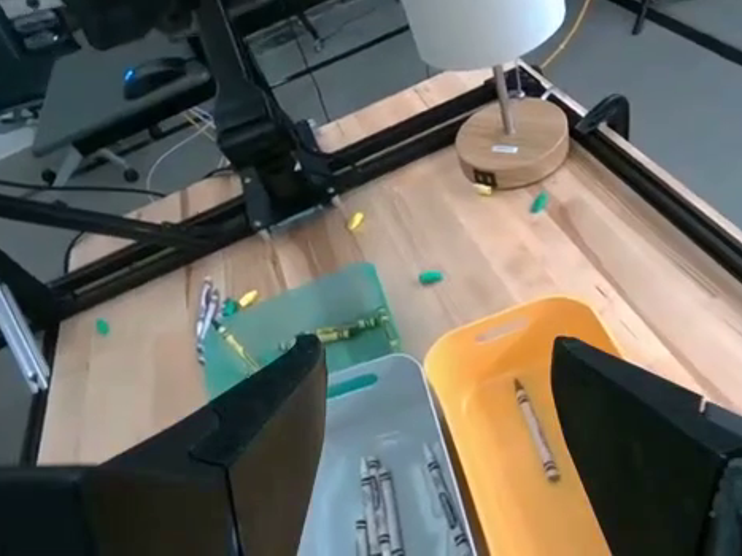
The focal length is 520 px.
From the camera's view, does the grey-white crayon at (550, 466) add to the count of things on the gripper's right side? yes
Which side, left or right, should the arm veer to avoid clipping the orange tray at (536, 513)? left
